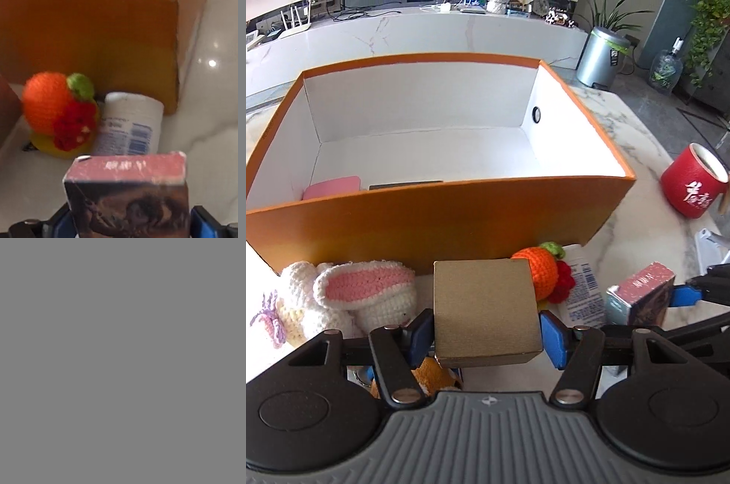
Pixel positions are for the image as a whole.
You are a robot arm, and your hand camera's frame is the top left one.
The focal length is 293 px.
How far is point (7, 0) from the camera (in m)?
0.143
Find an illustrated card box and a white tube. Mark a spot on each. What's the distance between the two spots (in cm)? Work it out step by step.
Illustrated card box: at (133, 221), depth ≈ 11.2 cm
White tube: at (131, 128), depth ≈ 19.5 cm
Offset across the image ≈ 4.0 cm
Depth offset = 19.5 − 11.2 = 8.3 cm
Straight-line distance = √(offset across the image² + depth offset²) = √(4.0² + 8.3²) = 9.2 cm
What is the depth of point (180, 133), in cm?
21.7
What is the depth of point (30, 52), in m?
0.189
